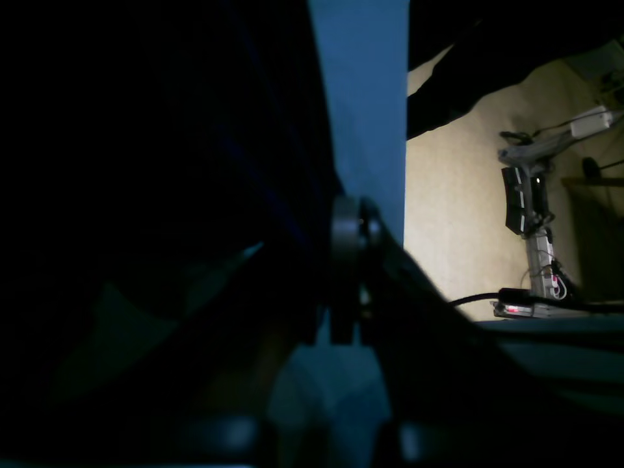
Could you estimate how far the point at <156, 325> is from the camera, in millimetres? 170
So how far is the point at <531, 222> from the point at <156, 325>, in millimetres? 1525
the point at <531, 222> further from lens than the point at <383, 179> Yep
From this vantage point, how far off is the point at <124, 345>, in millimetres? 160
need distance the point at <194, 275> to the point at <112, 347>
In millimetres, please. 44
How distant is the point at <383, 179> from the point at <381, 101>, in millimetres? 63
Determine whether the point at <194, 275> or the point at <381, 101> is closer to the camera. point at <194, 275>
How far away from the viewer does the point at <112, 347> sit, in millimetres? 156
